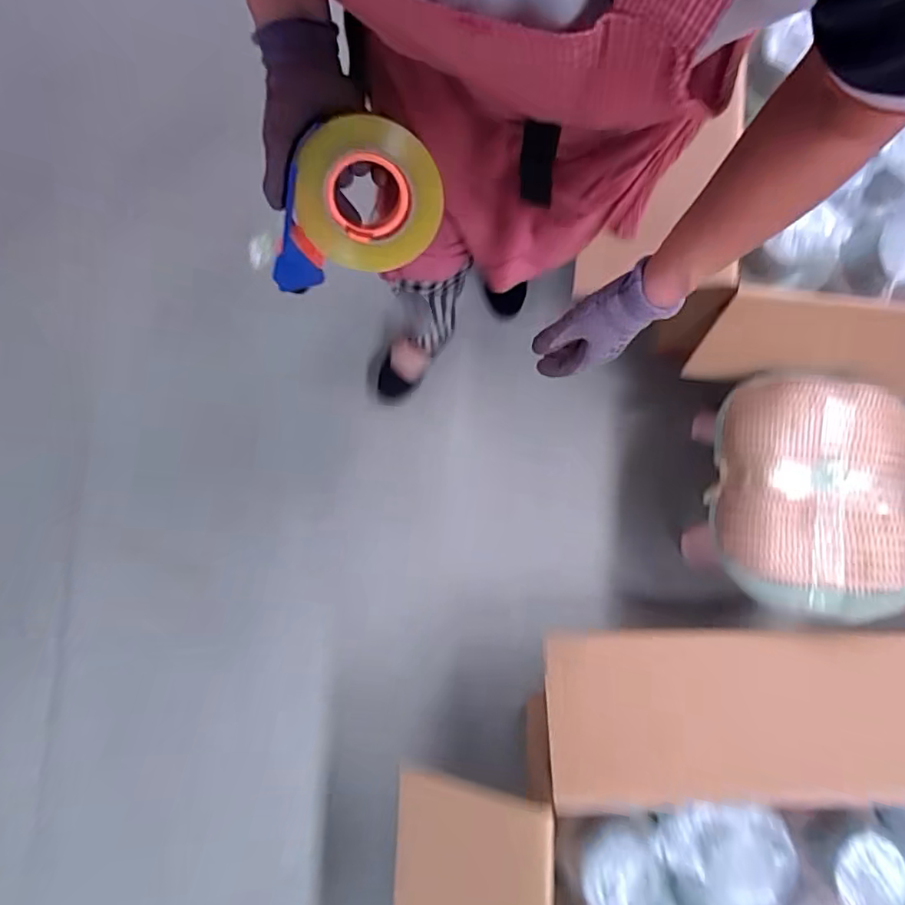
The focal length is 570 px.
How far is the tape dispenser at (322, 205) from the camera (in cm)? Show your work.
Edge pixels: (365, 111), (365, 273)
Actual size: about 15.2 cm
Size in the image = 273 - 111 = 162 px
Depth = focal length * actual size / size in the image = 570 * 15.2 / 162 = 53.5 cm
